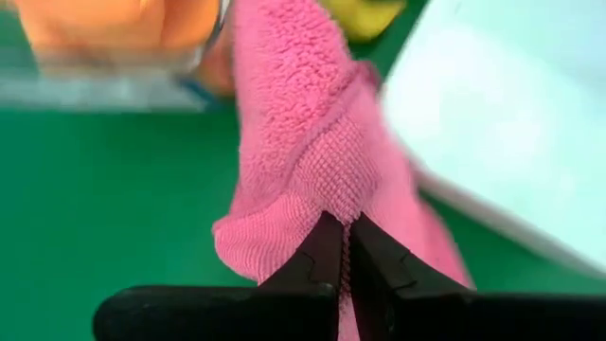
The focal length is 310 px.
Identify the one closer to the camera: point [510, 36] or point [246, 200]. Reply in plain English.
=> Of point [246, 200] and point [510, 36], the one nearer the lens is point [246, 200].
What is the range offset of point [430, 137] behind point [344, 225]? A rough figure will do. Reply in plain English.
=> The additional distance from the camera to point [430, 137], beyond point [344, 225], is 11 cm.
What's the z-distance of point [431, 83] from the camera? A rough figure will do. Reply in plain English.
=> Point [431, 83] appears at a camera distance of 21 cm.
